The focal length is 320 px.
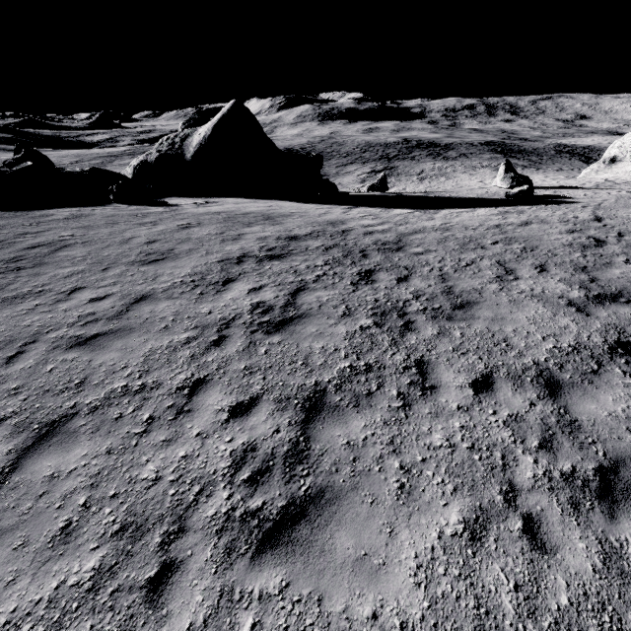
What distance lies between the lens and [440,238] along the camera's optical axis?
11.7 meters

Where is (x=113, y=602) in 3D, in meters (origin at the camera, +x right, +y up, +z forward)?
(-2.03, -2.89, 3.17)

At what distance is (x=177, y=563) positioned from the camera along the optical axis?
344 centimetres

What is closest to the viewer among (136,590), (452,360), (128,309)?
(136,590)

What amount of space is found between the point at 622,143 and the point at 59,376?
50462mm

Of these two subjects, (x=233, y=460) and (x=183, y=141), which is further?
(x=183, y=141)

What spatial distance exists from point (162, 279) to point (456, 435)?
8456 millimetres

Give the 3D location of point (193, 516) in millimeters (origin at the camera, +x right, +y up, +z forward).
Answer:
(-1482, -2442, 3840)

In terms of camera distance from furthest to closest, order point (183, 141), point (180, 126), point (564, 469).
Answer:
point (180, 126) > point (183, 141) > point (564, 469)

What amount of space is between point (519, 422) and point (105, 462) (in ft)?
20.0

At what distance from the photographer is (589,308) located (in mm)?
7391

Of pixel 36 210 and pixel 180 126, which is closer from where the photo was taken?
pixel 36 210

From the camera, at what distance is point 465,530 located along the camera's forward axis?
142 inches

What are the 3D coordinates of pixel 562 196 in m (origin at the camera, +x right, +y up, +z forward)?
(13.48, 6.48, 17.22)

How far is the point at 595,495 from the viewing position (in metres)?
3.91

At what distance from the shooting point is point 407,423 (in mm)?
4871

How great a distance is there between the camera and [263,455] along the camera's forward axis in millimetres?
4496

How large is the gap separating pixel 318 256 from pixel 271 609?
8.86m

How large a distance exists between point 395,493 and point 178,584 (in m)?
2.60

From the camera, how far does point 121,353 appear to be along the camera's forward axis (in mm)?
6445

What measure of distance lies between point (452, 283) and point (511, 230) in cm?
577

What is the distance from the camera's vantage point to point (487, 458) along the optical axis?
14.3 ft

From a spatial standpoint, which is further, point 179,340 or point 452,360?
point 179,340
